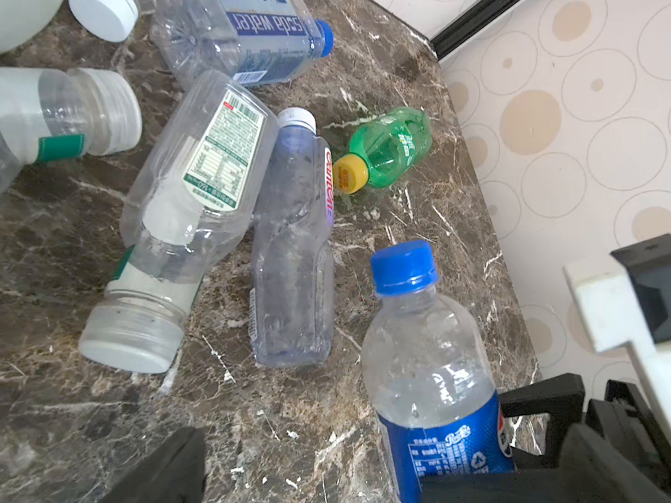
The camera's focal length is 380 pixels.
### compared to the blue cap @ <402, 265>, is the green bottle closer to or farther from the camera?
Farther.

### Can you tell me which way the gripper should slide sideways to avoid the blue cap @ <402, 265>?
Left.

### If the gripper stays put, does the green bottle need to shift left to align with it? (yes/no)
Yes.

